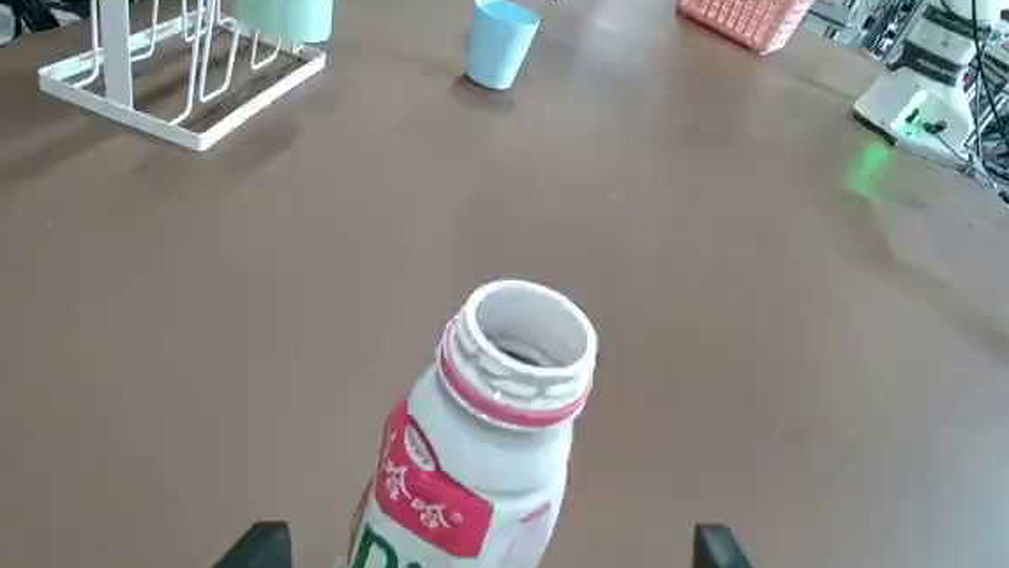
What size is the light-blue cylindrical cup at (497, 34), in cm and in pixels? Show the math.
Physical span: about 10.6 cm
Edge pixels: (478, 84), (511, 2)
Apparent span = sqrt((511 - 478)^2 + (84 - 2)^2) = 88 px
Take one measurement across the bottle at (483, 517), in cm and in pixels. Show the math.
Physical span: about 5.4 cm
Edge pixels: (371, 479), (548, 540)
Apparent span = sqrt((548 - 371)^2 + (540 - 479)^2) = 187 px
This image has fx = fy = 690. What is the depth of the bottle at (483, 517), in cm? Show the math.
Depth = focal length * physical span / apparent span = 690 * 5.4 / 187 = 19.9 cm
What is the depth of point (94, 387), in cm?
34.2
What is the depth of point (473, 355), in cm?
16.6
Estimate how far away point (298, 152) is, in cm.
56.5
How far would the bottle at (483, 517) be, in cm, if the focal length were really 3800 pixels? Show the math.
Depth = focal length * physical span / apparent span = 3800 * 5.4 / 187 = 109.7 cm
